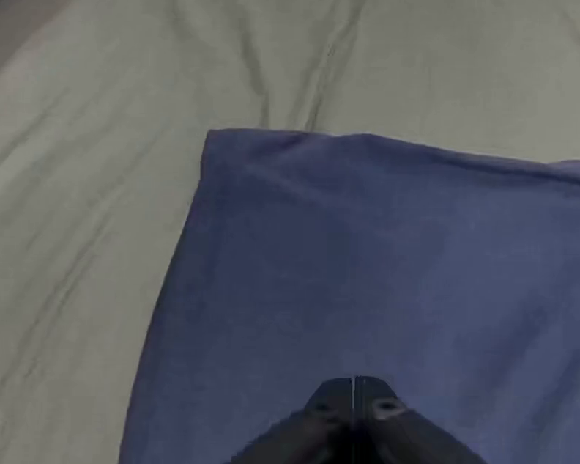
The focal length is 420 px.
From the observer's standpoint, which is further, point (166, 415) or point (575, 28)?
point (575, 28)

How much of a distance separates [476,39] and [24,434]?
19.47 inches

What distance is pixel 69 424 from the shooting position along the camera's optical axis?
7.14 inches

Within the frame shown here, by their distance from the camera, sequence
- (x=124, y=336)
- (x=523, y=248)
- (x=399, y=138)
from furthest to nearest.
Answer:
(x=399, y=138)
(x=523, y=248)
(x=124, y=336)

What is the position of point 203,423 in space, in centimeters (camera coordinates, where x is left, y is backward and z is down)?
(4.2, -18.2, 8.9)

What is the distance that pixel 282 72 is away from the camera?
33.4 cm

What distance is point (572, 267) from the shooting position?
0.733ft

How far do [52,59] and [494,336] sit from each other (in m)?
0.454

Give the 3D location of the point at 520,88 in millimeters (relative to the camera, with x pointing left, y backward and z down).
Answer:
(-209, -327, -132)

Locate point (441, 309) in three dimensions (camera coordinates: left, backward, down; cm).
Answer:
(-8.1, -21.4, 4.3)

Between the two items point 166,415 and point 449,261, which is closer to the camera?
point 166,415

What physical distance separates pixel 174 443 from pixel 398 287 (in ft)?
0.460

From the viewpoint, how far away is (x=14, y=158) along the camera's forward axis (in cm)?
28.6

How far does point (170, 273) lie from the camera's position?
23.0 cm

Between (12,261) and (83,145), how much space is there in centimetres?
10.3

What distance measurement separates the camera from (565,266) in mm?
224

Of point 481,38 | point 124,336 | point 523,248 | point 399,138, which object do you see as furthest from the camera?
point 481,38

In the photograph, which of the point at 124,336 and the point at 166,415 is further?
the point at 124,336

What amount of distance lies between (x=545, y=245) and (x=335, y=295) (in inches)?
5.56

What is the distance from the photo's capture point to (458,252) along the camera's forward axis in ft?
0.765

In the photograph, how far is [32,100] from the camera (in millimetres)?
328

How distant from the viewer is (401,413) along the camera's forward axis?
86 mm

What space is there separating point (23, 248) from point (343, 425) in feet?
0.796
